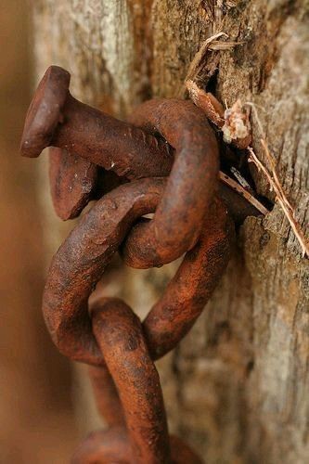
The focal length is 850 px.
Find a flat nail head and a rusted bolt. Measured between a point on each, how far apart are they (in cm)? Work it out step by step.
Flat nail head: pixel (45, 111), depth ≈ 23.1 cm
Rusted bolt: pixel (89, 133), depth ≈ 24.3 cm
Difference in the image plane ≈ 1.2 cm
Depth difference = 24.3 - 23.1 = 1.2 cm
Total distance = sqrt(difference in the image plane^2 + depth difference^2) = sqrt(1.2^2 + 1.2^2) = 1.7 cm
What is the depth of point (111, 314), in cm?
27.6
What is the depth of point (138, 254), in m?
0.246
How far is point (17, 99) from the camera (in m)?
0.336
